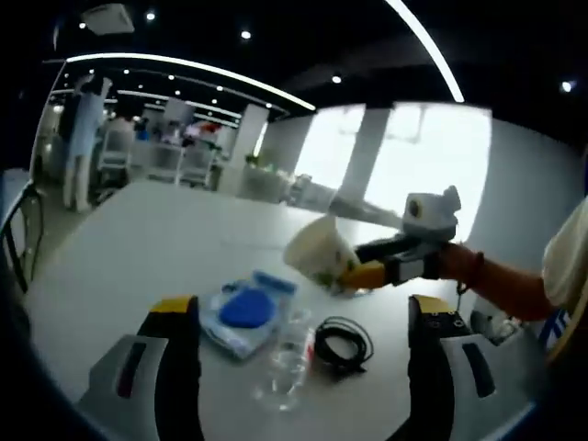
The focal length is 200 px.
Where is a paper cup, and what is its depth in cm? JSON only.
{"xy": [317, 252], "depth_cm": 18.5}
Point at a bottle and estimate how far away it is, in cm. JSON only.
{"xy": [290, 381], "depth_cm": 16.3}
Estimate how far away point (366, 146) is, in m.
3.013
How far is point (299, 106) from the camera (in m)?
4.815
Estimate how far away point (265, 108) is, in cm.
521.1
